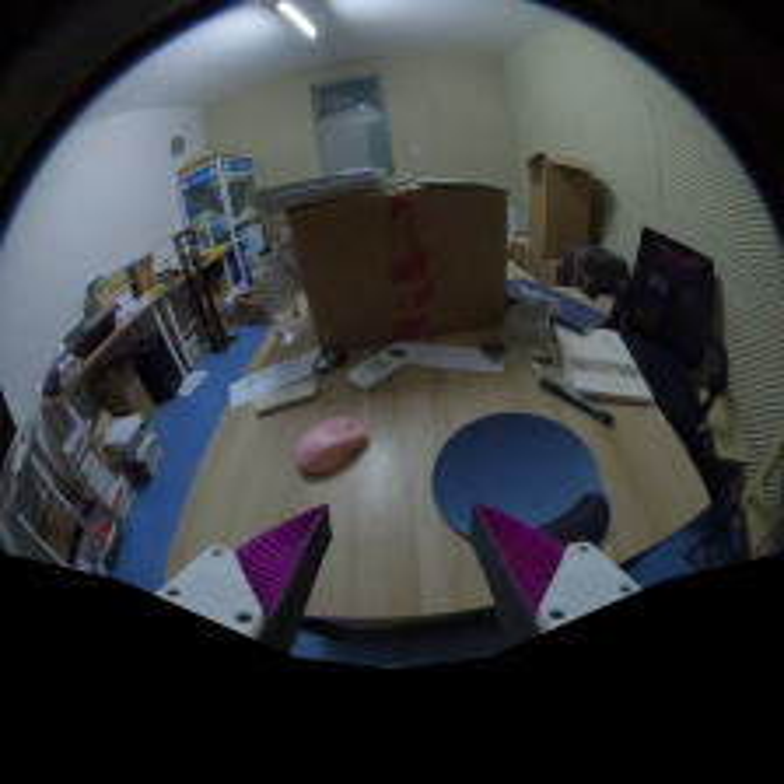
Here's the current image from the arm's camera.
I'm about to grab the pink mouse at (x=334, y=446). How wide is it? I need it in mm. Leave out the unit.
67
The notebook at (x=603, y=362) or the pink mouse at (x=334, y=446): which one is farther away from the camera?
notebook
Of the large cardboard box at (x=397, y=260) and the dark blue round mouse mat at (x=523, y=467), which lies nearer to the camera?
dark blue round mouse mat
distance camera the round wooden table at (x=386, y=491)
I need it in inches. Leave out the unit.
14.5
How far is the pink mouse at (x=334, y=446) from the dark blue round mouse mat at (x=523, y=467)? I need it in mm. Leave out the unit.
250
